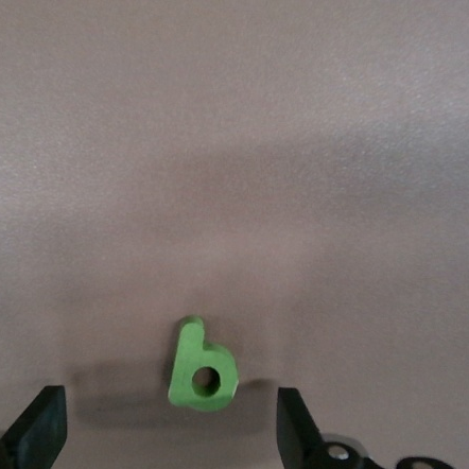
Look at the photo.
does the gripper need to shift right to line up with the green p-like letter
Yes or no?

Yes

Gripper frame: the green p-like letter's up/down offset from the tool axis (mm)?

29 mm up

